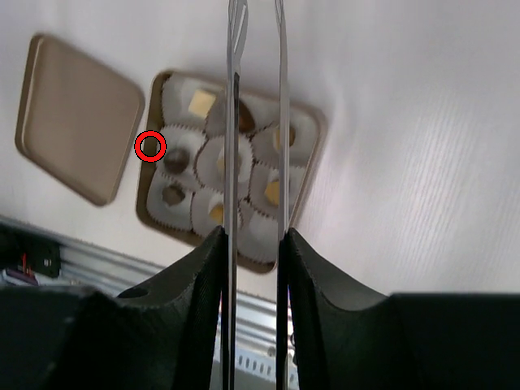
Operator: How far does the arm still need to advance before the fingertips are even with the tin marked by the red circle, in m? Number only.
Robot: 0.198
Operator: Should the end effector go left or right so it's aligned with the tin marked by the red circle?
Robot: left
